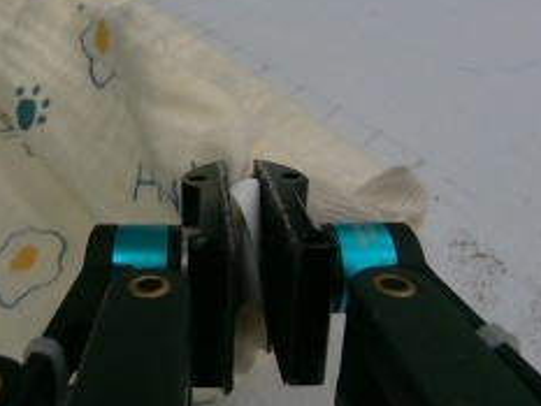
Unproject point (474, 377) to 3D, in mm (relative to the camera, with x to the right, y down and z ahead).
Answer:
(21, 18, 57)

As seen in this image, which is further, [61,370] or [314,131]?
[314,131]

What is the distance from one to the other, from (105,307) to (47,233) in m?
0.111

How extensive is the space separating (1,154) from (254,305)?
5.40 inches

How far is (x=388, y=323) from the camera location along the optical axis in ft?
0.213

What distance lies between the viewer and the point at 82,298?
0.071m

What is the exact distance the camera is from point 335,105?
21.5cm

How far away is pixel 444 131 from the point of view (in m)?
0.210

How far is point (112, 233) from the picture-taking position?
0.082 m

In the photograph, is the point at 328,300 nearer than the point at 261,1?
Yes

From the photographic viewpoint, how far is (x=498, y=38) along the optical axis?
0.256 meters

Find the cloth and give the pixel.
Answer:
[33,93]

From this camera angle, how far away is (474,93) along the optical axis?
0.227 metres

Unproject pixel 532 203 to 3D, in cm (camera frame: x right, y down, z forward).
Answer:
(8.9, 0.0, 19.0)

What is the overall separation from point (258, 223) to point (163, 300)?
0.034m

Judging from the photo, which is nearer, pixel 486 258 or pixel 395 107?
pixel 486 258

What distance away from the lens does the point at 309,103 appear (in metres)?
0.214

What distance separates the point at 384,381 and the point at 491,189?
0.146m
